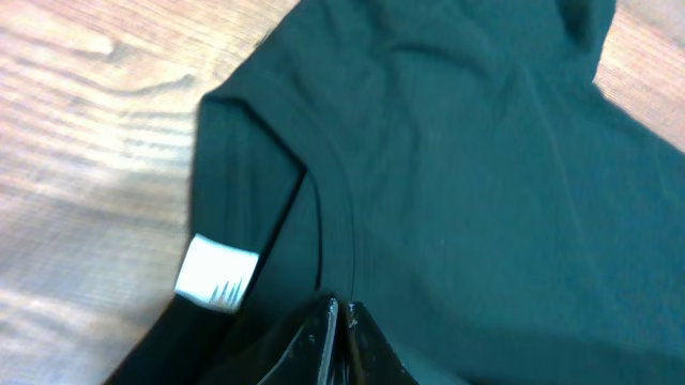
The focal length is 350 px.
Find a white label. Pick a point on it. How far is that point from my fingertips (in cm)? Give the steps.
Where the fingertips would meet: at (340, 316), depth ~ 9.5 cm
White label: at (217, 268), depth ~ 17.1 cm
Ahead = object depth - fingertip depth = 17.1 - 9.5 = 7.6 cm
Right of the fingertips ~ -6.1 cm
Down from the fingertips ~ 0.3 cm
Straight-line distance = sqrt(ahead**2 + right**2 + down**2) = sqrt(7.6**2 + (-6.1)**2 + 0.3**2) = 9.7 cm
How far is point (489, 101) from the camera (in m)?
0.259
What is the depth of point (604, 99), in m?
0.303
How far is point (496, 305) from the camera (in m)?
0.227
